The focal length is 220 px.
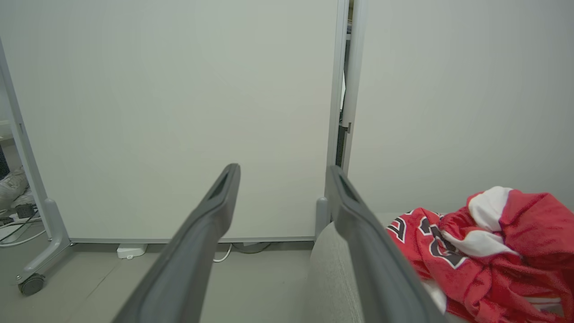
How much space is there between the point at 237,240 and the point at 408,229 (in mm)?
645

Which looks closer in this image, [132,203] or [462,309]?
[462,309]

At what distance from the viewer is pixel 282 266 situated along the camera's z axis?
78.0 cm

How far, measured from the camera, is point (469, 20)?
1.934 feet

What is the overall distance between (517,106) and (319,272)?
0.837 metres

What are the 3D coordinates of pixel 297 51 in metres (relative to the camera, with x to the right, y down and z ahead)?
(0.033, -0.303, 0.609)

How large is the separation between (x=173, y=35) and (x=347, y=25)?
1.562ft

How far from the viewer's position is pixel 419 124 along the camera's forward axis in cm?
68.4

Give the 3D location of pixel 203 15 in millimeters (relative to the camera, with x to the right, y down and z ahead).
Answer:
(-216, -382, 573)

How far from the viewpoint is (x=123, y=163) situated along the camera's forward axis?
693mm

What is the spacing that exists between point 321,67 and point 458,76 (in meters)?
0.418

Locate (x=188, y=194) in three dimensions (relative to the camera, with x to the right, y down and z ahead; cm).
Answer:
(-32.6, 11.5, 73.6)

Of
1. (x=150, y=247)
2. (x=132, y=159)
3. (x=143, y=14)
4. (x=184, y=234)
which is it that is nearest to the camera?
(x=184, y=234)

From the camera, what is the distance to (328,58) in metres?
0.618

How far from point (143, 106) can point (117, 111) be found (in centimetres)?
8.2

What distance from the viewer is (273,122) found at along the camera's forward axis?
0.670 m

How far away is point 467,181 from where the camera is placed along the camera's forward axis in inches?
29.87

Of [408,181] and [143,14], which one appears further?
[408,181]

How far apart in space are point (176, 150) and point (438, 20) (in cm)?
85.2

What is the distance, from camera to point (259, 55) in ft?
1.998

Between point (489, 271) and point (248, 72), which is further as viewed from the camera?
point (248, 72)

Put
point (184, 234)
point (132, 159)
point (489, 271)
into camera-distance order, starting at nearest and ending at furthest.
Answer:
1. point (184, 234)
2. point (489, 271)
3. point (132, 159)

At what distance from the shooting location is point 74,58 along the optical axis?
589 mm
